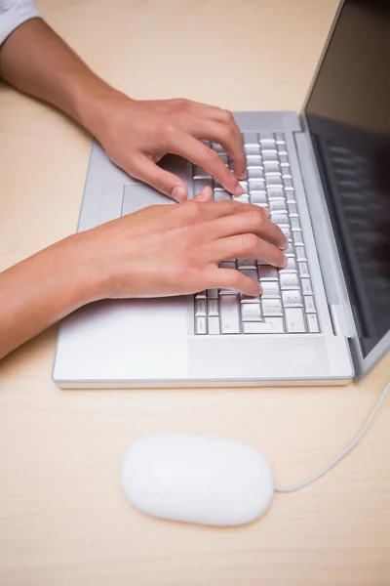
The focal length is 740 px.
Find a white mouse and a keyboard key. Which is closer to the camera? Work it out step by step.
White mouse: at (197, 479), depth ≈ 53.4 cm
Keyboard key: at (263, 326), depth ≈ 61.6 cm
Depths: 53.4 < 61.6
Closer to the camera: white mouse
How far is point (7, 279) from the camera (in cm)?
61.7
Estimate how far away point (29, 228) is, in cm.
69.5
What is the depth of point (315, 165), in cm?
72.9
